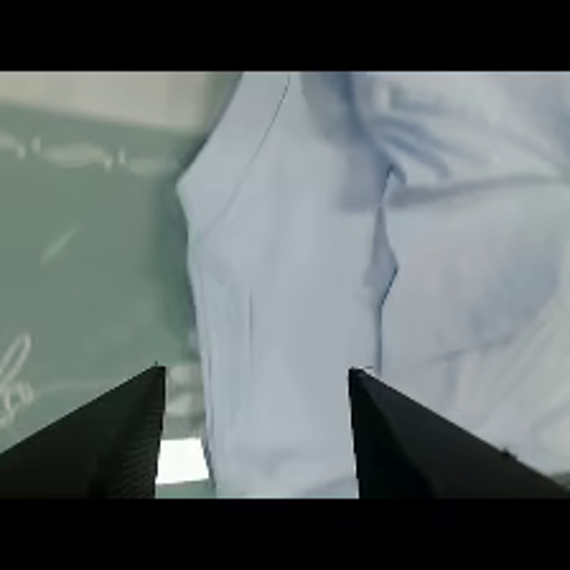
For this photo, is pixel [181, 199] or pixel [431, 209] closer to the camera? pixel [181, 199]
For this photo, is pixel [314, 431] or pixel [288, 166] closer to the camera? pixel [288, 166]
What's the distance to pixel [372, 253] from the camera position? 35.1 cm
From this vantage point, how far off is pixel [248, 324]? 31.8 cm
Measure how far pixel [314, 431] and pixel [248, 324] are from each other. 8.8 cm
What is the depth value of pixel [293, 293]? 32.9 cm
